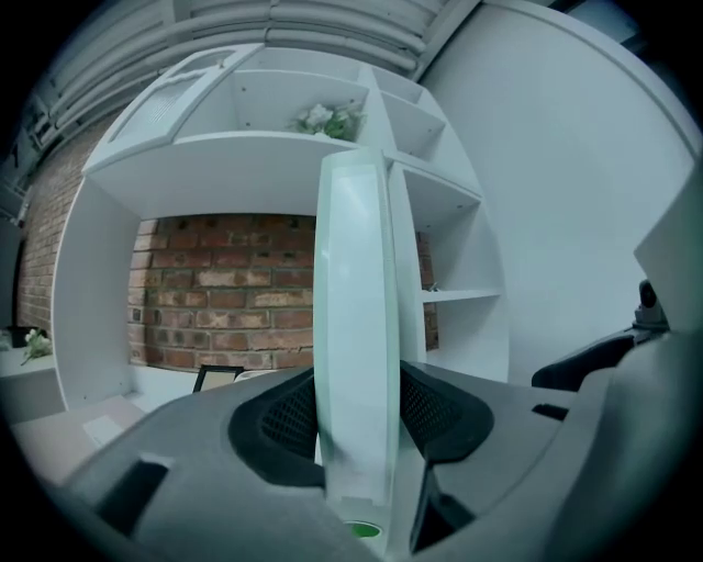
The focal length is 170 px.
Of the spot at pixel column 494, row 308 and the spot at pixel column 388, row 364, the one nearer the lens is the spot at pixel column 388, row 364.
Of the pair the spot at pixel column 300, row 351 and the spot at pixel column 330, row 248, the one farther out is the spot at pixel column 300, row 351.
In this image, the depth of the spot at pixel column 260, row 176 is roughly 27.1 cm.
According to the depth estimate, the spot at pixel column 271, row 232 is 46.1 cm from the camera.
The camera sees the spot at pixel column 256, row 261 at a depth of 43.6 cm.
